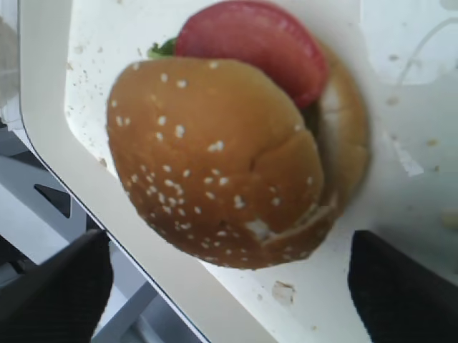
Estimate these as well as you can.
For alignment with the tray at pixel 42,122, is a left correction of the hand required? Return a boolean.
Answer:
true
How far do I shift left or right to line up with the tomato slice at pixel 257,42?
Answer:
right: 0.008 metres
To line the tool tip up with the tomato slice at pixel 257,42, do you move up or down in the image?
Answer:
up
What's the camera depth reading for the tomato slice at pixel 257,42?
Answer:
0.105 metres
Find the distance between the tray at pixel 42,122 and the camera.
Answer:
0.230 metres
From the hand camera, give the tray at pixel 42,122's vertical offset from the gripper centerline.
Answer:
up: 0.013 metres
